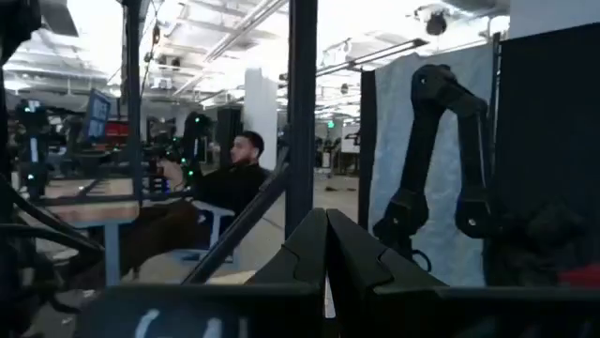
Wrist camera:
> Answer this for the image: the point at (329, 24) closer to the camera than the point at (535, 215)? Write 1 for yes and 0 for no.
0
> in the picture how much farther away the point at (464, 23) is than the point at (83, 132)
1.45 m
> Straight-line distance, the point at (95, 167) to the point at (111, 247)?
1.35 m
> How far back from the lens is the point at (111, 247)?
1.23 m
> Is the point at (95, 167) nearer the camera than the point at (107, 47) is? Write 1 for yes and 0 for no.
1
